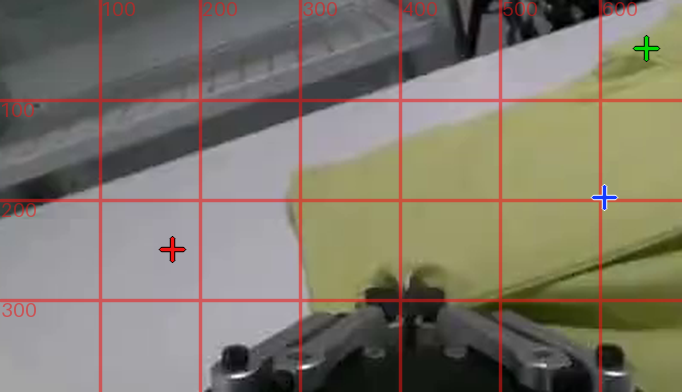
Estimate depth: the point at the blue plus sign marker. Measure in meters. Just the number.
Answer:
0.304
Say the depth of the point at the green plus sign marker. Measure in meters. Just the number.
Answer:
0.455
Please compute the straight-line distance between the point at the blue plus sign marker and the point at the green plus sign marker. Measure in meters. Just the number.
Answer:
0.226
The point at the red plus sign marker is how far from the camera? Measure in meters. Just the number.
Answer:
0.409
